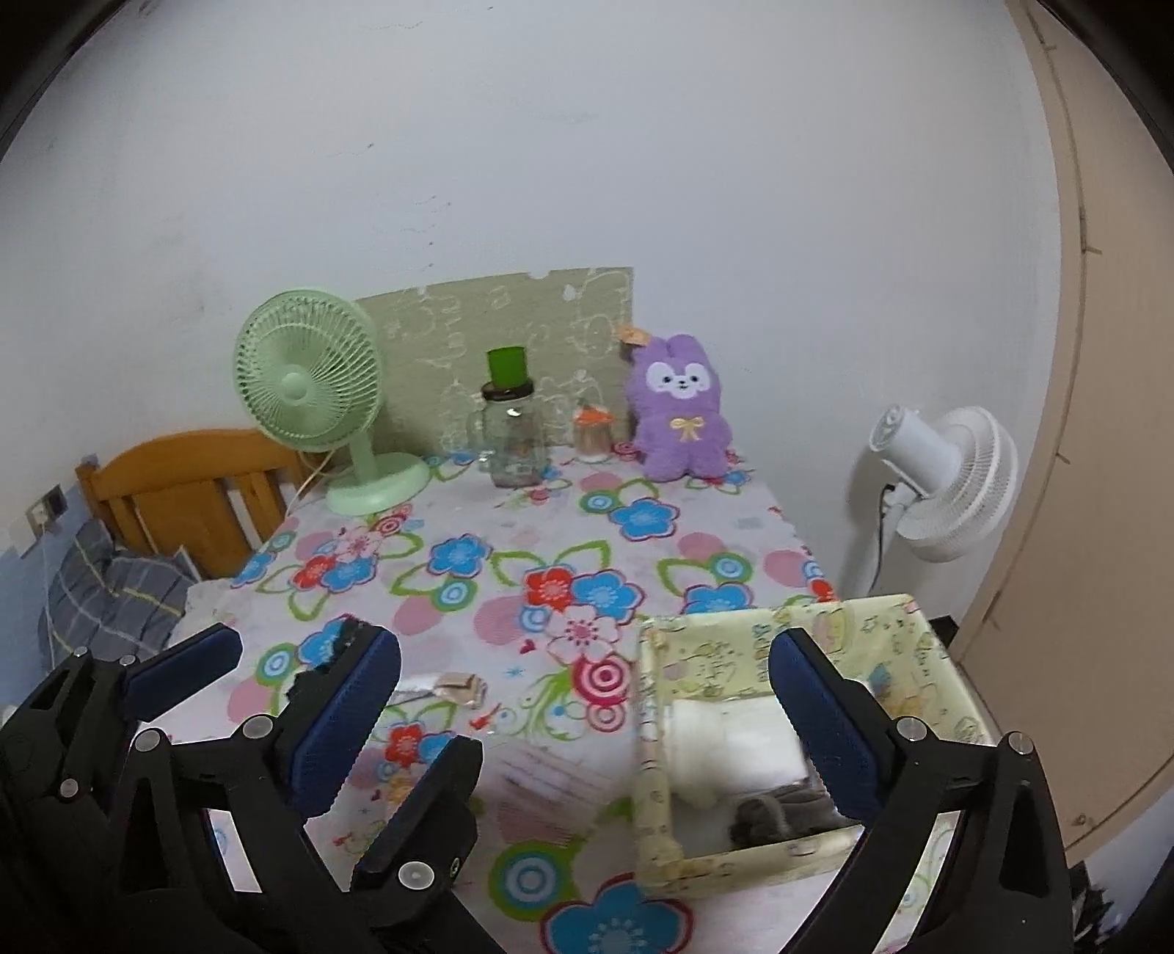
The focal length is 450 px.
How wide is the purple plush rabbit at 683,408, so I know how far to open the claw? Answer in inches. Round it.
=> 5 in
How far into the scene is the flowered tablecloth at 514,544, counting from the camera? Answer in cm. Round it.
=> 50 cm
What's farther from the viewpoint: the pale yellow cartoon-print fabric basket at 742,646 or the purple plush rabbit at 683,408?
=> The purple plush rabbit
